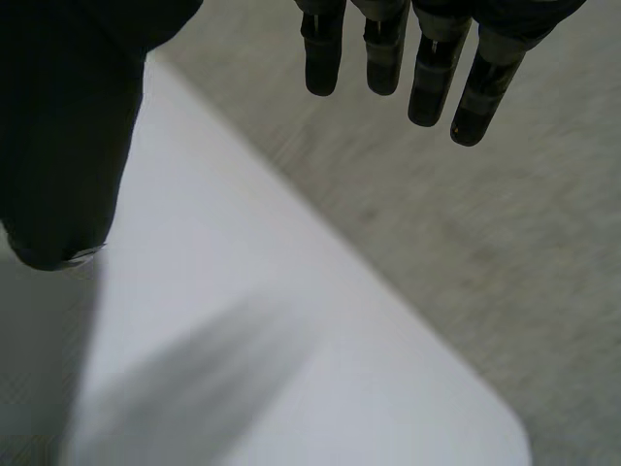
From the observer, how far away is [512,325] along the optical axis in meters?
0.628

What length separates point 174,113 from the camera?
2.196 feet

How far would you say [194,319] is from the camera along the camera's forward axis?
362mm

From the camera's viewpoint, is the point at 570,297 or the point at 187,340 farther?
the point at 570,297

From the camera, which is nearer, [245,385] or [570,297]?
[245,385]

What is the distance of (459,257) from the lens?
0.645 metres

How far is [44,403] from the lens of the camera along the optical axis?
0.239m

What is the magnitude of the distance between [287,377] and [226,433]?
0.310 ft

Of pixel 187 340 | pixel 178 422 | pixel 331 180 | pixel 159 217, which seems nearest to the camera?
pixel 178 422

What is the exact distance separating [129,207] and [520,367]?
646mm

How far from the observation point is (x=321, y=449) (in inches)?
13.52

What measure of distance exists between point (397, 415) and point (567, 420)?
0.375 m

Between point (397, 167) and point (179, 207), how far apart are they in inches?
14.75

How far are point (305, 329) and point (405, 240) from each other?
0.990ft

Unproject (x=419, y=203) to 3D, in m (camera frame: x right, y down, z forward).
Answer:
(0.193, -0.045, 0.656)

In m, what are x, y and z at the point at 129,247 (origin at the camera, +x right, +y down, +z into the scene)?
(-0.175, 0.017, 0.376)

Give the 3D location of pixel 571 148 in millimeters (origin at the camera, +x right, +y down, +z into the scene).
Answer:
(383, -119, 550)

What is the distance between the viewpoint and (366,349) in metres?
0.505

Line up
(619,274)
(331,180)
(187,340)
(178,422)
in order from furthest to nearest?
(331,180) → (619,274) → (187,340) → (178,422)

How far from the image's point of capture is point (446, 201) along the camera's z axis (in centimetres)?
63.6

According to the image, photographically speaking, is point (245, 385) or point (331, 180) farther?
point (331, 180)

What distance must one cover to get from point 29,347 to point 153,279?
0.121 metres

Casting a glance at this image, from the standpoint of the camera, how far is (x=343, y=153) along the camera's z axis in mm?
696
